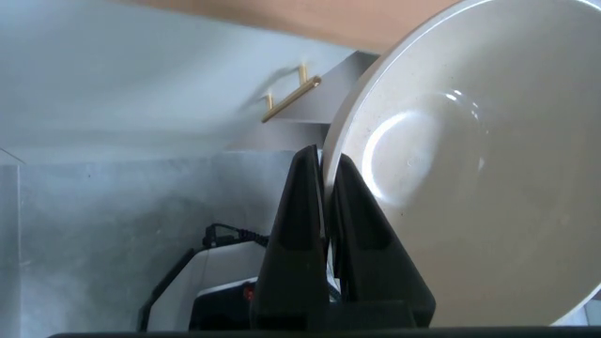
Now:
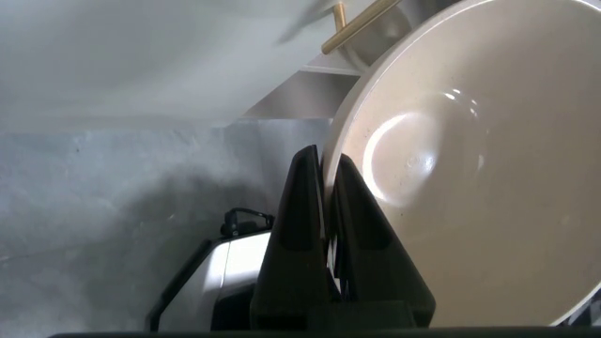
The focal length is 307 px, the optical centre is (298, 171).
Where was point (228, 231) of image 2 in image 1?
[208, 242]
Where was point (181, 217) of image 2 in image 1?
[171, 231]
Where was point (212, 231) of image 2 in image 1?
[196, 242]
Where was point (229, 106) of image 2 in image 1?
[210, 146]
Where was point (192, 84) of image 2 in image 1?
[180, 137]
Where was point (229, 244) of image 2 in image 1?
[207, 252]
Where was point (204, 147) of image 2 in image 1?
[193, 173]
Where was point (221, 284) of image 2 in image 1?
[200, 285]
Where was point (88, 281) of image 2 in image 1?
[92, 283]
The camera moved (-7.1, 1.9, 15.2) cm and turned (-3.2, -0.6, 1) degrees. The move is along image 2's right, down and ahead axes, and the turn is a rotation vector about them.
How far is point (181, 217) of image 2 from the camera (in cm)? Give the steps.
Match in image 1: (171, 231)
Lens distortion: small
Without the rotation = (171, 231) rotated by (3.2, 0.6, -1) degrees = (177, 215)
Disparity in x = 177 − 181 = -4 px, too small to triangulate
Depth by eye ≈ 72.2 cm
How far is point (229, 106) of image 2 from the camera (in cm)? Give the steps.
Match in image 1: (210, 146)
Lens distortion: small
Without the rotation = (210, 146) rotated by (3.2, 0.6, -1) degrees = (212, 130)
Disparity in y = 130 − 106 = 24 px
Pixels from centre = 130 − 171 = -41 px
Depth = (focal length × move down − pixels from centre × move ahead) ÷ disparity = (307 × 1.9 − (-41) × 15.2) ÷ 24 = (583.3 − (-623.2)) ÷ 24 = 1206.5 ÷ 24 = 50.3 cm
